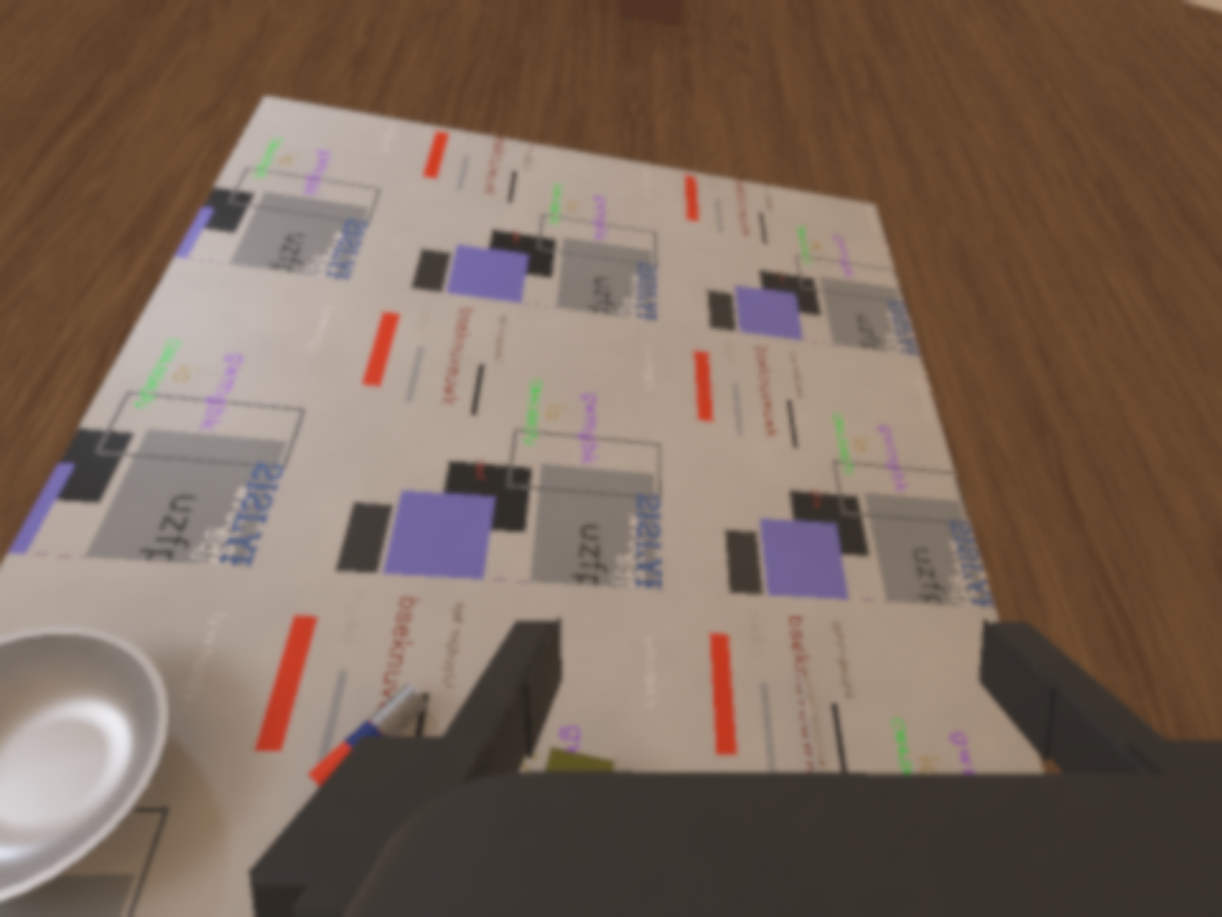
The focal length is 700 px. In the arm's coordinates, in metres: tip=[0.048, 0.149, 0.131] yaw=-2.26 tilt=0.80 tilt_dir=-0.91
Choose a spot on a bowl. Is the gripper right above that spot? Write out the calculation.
Bowl: pixel (11, 765)
Spot straight below the gripper: (635, 796)
Error right in the image ≈ -0.247 m
Error up in the image ≈ 0.000 m
Image right, in the arm's axes = (cos(yaw), sin(yaw)) = (cos(-2.26), sin(-2.26)) = (-0.636, -0.772)
Image up, in the arm's axes = (-sin(yaw), cos(yaw)) = (0.772, -0.636)
Move = error right × image right + error up × image up = -0.247 × (-0.636, -0.772) + 0.000 × (0.772, -0.636) = (0.157, 0.191) m
Goal = tip + move = (0.048, 0.149) + (0.157, 0.191) = (0.205, 0.340) m
Distance to move = √(0.157² + 0.191²) = 0.247 m
Lined up (within 0.02 m)? 0.247 ≥ 0.02, so no
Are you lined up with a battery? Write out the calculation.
Battery: pixel (378, 722)
Spot straight below the gripper: (635, 796)
Error right in the image ≈ -0.115 m
Error up in the image ≈ 0.022 m
Image right, in the arm's axes = (cos(yaw), sin(yaw)) = (cos(-2.26), sin(-2.26)) = (-0.636, -0.772)
Image up, in the arm's axes = (-sin(yaw), cos(yaw)) = (0.772, -0.636)
Move = error right × image right + error up × image up = -0.115 × (-0.636, -0.772) + 0.022 × (0.772, -0.636) = (0.090, 0.075) m
Goal = tip + move = (0.048, 0.149) + (0.090, 0.075) = (0.138, 0.224) m
Distance to move = √(0.090² + 0.075²) = 0.117 m
Lined up (within 0.02 m)? 0.117 ≥ 0.02, so no
